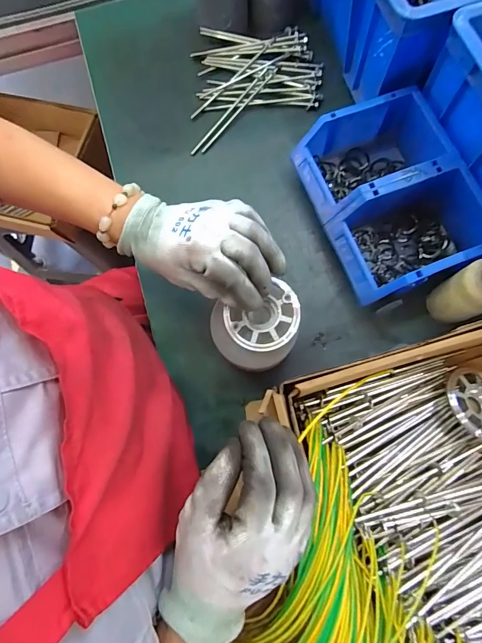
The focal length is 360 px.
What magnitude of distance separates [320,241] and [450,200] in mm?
156

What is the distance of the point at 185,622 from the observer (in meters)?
0.246

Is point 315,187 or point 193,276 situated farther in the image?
point 315,187

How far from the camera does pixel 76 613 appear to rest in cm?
18.9

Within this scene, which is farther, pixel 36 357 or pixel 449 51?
pixel 449 51

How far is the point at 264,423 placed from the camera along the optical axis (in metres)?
0.274

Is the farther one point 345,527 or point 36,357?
point 345,527

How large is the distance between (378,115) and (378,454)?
376 mm

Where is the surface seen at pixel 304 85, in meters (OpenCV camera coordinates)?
(0.088, -0.327, 0.484)

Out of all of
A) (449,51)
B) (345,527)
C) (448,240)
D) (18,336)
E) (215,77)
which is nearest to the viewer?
(18,336)

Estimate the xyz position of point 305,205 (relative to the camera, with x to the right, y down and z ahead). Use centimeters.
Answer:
(8.3, -14.9, 45.4)

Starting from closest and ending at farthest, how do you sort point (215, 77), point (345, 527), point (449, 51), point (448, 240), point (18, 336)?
point (18, 336), point (345, 527), point (449, 51), point (448, 240), point (215, 77)

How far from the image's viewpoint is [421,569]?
1.088ft

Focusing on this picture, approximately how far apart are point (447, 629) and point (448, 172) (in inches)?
16.90

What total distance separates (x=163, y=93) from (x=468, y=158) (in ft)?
1.318

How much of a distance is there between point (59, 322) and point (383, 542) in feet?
1.121

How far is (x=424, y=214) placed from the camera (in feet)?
1.460

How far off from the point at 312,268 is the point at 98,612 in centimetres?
36.3

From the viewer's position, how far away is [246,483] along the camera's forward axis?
0.795 feet

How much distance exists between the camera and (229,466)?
0.255 m

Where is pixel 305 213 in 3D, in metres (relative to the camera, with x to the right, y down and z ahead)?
(0.082, -0.138, 0.453)

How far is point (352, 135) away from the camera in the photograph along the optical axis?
42.7 centimetres

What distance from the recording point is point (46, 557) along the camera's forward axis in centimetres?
19.3
